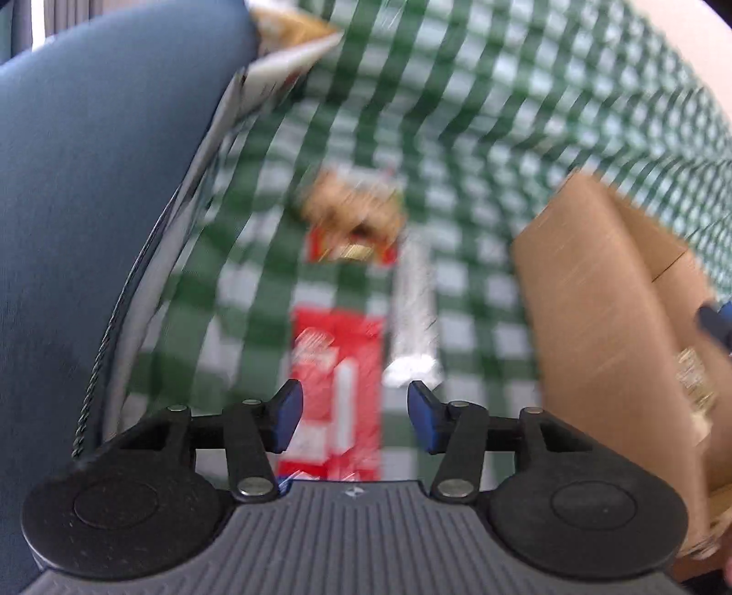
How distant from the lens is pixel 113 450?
2.38 inches

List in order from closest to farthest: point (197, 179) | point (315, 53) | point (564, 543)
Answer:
point (564, 543) → point (197, 179) → point (315, 53)

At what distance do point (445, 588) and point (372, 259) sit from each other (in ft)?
0.85

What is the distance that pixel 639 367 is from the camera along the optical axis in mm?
169

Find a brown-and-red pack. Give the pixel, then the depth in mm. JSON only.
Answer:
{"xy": [355, 219], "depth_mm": 267}

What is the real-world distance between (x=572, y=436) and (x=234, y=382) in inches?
7.23

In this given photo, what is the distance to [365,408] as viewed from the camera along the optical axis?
0.21 meters

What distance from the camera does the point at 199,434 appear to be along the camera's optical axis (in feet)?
0.27

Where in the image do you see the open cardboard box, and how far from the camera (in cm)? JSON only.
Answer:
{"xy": [594, 329], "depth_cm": 22.2}

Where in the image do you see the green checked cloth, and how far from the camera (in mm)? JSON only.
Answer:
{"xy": [457, 115], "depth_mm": 419}

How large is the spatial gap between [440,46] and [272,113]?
0.781 feet

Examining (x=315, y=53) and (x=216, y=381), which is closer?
(x=216, y=381)

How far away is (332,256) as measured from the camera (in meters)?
0.27

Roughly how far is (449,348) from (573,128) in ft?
1.50

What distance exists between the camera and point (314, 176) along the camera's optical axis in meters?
0.27

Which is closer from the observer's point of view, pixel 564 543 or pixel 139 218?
pixel 564 543

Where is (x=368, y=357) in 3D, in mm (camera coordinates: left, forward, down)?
(-7, 229, 35)

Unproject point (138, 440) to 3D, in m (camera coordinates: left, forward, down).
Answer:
(0.057, 0.070, 0.035)

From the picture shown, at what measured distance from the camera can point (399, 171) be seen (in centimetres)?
37.4

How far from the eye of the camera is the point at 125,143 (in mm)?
136

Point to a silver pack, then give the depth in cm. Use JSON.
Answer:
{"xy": [414, 311], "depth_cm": 26.2}

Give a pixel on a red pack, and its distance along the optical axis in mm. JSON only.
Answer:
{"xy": [336, 361], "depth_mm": 218}
